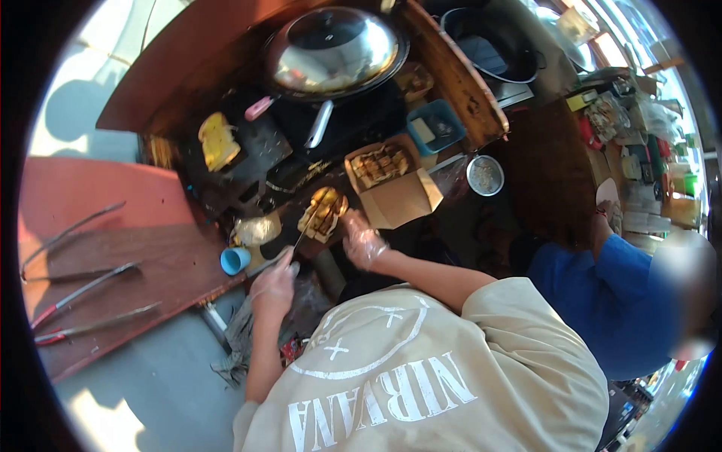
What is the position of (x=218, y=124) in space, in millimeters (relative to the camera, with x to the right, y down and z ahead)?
(-389, -272, 438)

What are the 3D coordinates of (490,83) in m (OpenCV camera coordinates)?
(0.389, -0.498, 0.575)

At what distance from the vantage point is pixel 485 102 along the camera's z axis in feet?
1.253

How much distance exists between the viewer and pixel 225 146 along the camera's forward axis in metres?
0.450

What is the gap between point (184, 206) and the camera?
50.3 centimetres

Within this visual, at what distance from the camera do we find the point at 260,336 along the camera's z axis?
37.0 centimetres

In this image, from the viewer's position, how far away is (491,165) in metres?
0.574

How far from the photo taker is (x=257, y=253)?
0.669 meters

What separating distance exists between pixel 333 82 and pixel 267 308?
465 millimetres

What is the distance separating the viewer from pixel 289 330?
2.286 feet

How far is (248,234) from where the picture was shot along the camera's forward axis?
1.940 ft

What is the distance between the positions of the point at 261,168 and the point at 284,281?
0.270 meters

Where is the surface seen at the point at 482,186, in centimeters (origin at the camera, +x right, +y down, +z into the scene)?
(30.2, -12.9, 58.0)

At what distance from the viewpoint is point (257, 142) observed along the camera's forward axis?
484mm

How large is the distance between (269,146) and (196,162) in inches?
10.23

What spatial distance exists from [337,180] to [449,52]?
446 millimetres

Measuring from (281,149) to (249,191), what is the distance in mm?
126
